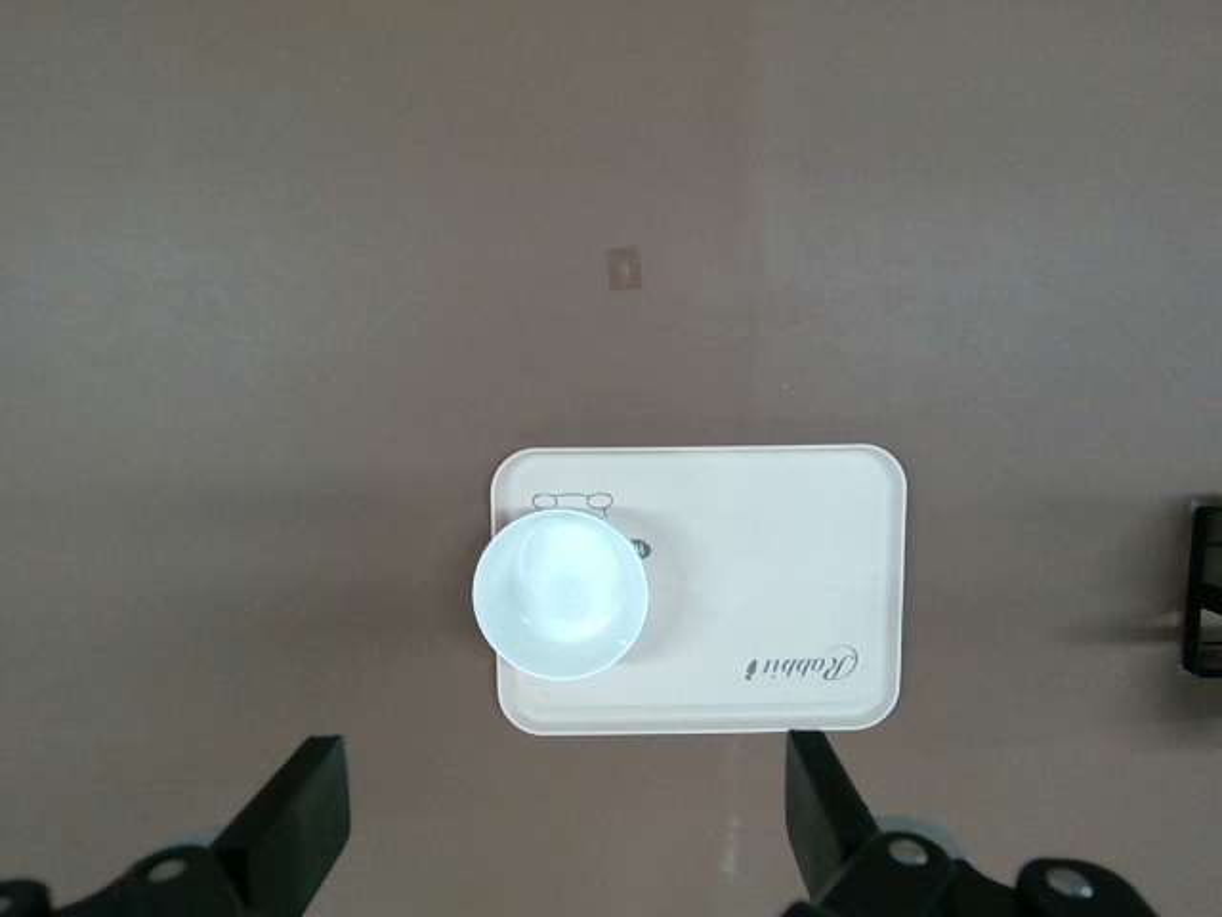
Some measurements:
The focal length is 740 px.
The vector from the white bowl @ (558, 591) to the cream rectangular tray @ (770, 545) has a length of 0.16m.
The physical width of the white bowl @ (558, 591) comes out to 0.12m.
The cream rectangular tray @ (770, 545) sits 0.56m from the camera.
